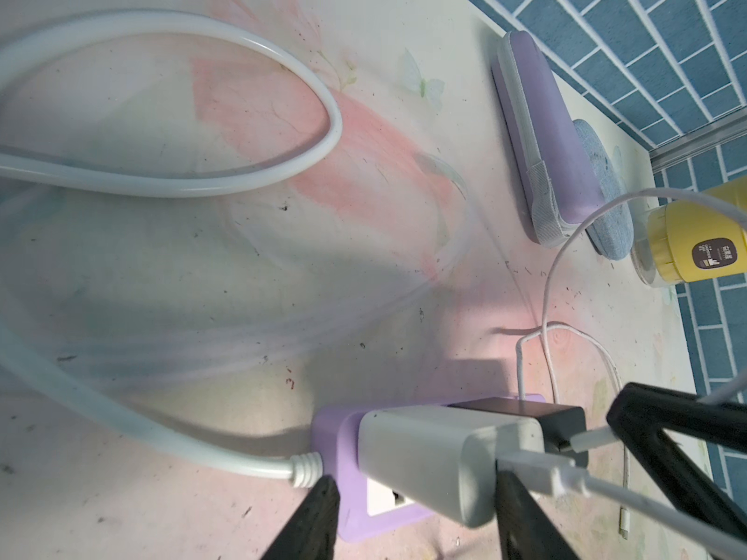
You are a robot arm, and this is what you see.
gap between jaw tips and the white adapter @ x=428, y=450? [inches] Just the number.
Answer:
0.3
